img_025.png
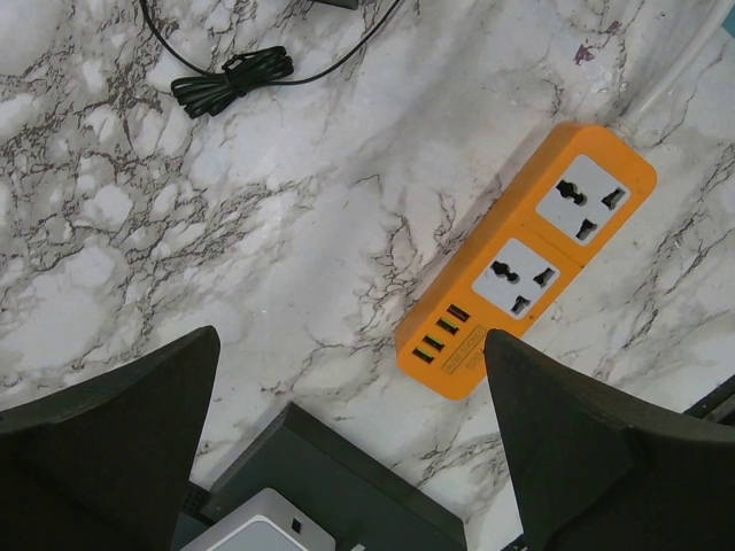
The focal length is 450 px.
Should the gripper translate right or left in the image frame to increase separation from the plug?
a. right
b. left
b.
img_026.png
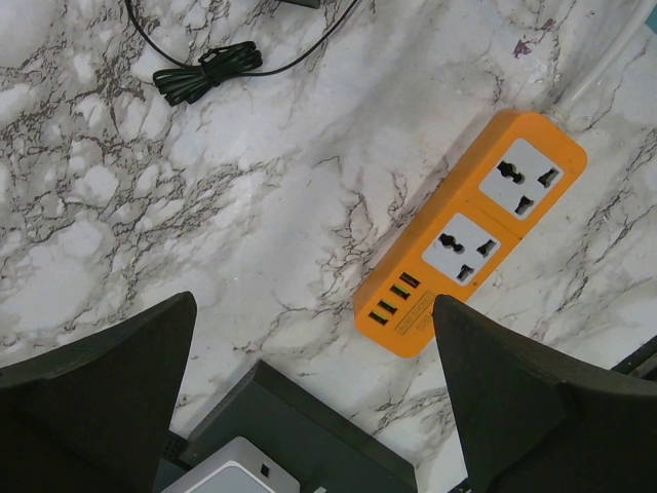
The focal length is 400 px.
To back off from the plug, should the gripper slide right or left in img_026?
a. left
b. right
a.
